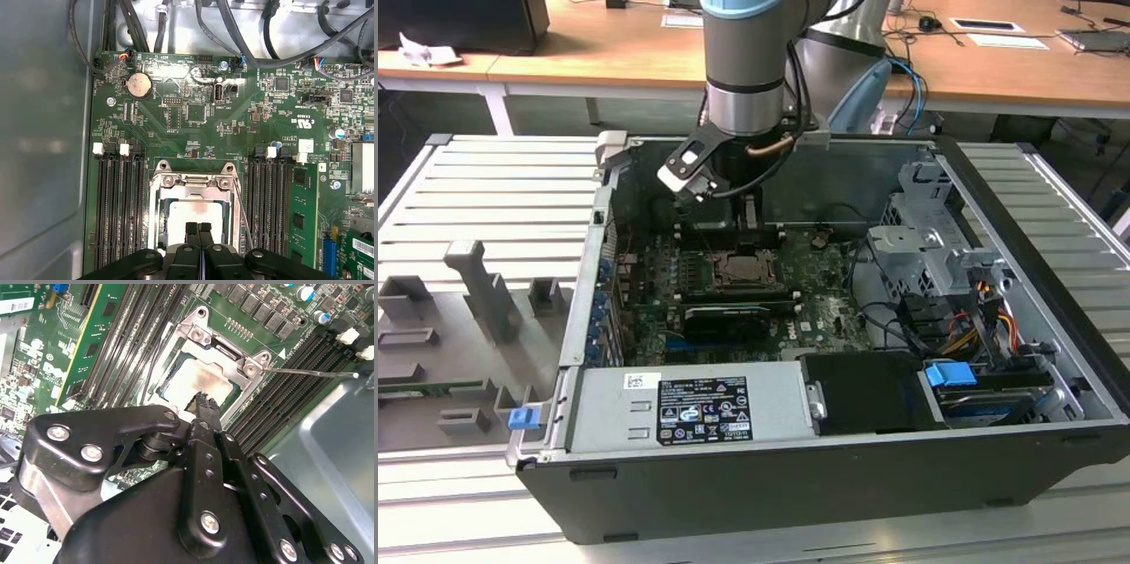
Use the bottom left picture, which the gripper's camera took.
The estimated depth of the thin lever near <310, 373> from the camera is 0.13m.
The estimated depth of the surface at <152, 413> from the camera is 0.11m.
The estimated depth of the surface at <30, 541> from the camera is 0.22m.
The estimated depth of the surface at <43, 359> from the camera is 0.18m.
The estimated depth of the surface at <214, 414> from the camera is 0.15m.
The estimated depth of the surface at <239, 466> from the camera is 0.10m.
